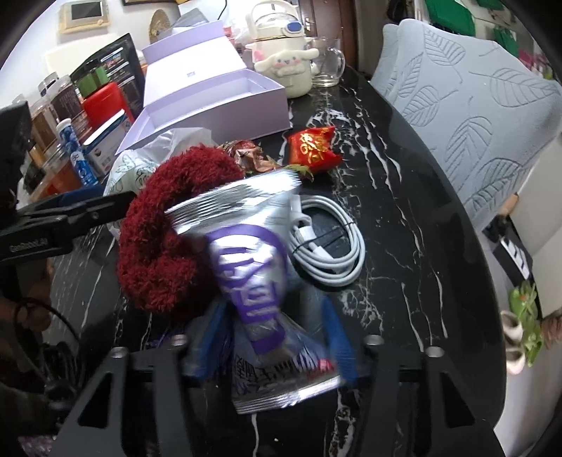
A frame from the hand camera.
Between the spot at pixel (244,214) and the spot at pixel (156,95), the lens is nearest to the spot at pixel (244,214).
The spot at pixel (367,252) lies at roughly 5.6 in from the camera.
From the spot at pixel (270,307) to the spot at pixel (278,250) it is 0.9 in.
